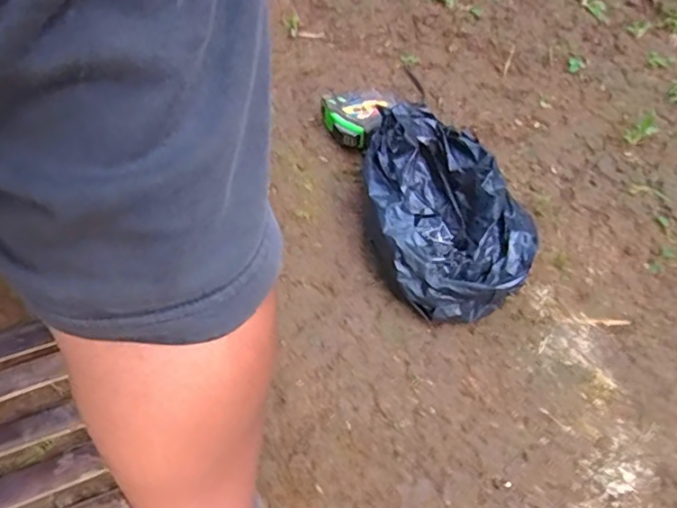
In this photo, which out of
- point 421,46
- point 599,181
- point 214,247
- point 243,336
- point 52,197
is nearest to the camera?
point 52,197

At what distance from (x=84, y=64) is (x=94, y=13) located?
0.53 inches

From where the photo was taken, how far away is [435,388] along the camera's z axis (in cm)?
46.4

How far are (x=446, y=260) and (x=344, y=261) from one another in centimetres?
10.0

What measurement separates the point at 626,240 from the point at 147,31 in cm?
52.8

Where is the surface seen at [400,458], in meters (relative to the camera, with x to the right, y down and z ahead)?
(0.050, 0.163, 0.436)

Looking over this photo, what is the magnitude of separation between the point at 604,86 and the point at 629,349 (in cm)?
36.2

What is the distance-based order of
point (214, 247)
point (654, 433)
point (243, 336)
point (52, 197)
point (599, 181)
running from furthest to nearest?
point (599, 181) → point (654, 433) → point (243, 336) → point (214, 247) → point (52, 197)

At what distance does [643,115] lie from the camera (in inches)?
24.81

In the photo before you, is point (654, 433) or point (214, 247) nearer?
point (214, 247)

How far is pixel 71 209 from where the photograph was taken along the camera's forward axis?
0.540ft

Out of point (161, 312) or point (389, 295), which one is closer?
point (161, 312)

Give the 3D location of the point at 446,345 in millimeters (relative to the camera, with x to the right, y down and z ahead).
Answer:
(97, 82, 486)

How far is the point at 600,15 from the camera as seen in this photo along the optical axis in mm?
753

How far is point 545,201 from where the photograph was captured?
22.53 inches

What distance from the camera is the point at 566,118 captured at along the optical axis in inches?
25.50

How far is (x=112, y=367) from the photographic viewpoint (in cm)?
23.1

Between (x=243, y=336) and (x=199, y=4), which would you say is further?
(x=243, y=336)

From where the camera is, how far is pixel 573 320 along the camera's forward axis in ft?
1.627

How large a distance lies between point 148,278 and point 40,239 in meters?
0.035

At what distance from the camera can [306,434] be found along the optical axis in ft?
1.471

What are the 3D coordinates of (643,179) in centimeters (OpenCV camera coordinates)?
(33.8, -8.2, 59.1)

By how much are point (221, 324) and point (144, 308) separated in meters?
0.031
